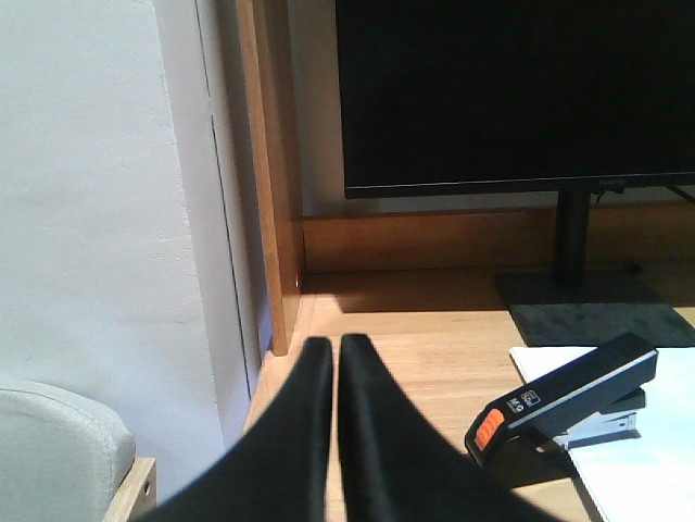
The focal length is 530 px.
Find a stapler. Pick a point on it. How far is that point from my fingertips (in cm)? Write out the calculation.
Where the fingertips would meet: at (337, 375), depth ≈ 12.0 cm
Stapler: at (584, 402), depth ≈ 38.5 cm
Forward = object depth − fingertip depth = 38.5 − 12.0 = 26.5 cm
Right of the fingertips ≈ 17.7 cm
Down from the fingertips ≈ 8.4 cm
Distance = √(forward² + right² + down²) = √(26.5² + 17.7² + 8.4²) = 33.0 cm
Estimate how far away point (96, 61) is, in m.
0.465
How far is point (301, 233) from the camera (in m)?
0.718
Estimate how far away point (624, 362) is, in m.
0.383
